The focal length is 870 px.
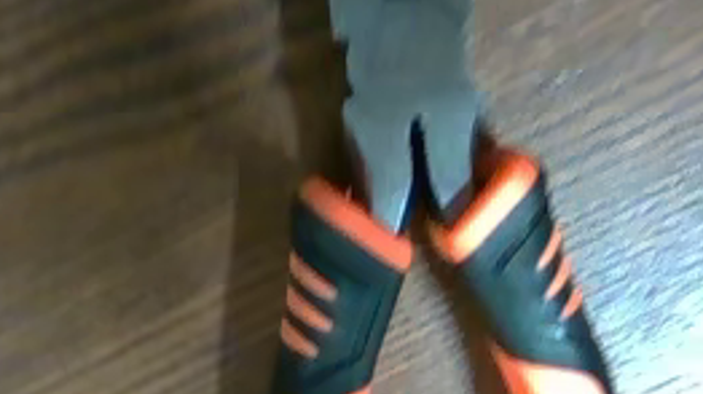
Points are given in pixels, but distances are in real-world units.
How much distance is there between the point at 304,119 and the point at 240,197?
0.050 feet

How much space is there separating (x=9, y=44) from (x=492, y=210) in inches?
2.90

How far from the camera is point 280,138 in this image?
13.2 cm

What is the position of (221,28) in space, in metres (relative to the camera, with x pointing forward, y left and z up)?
(0.128, 0.019, 0.025)

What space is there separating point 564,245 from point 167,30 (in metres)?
0.07

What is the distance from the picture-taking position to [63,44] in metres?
0.13

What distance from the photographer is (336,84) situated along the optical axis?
0.13m

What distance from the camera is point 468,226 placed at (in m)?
0.12

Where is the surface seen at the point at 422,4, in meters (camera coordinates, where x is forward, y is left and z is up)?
(0.121, -0.009, 0.026)

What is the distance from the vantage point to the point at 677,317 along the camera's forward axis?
145 millimetres

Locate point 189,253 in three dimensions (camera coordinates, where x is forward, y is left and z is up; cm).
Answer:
(13.4, 2.6, -0.9)

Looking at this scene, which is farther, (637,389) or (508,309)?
(637,389)

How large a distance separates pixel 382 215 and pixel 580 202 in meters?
0.04

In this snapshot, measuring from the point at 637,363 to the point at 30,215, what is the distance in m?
0.10

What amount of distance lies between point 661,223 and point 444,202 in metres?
0.04

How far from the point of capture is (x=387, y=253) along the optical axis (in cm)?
12.1

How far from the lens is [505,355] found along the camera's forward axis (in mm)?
130

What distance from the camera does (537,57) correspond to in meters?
0.14

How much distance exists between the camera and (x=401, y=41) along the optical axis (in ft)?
0.40

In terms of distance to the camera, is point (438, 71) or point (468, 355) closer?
point (438, 71)
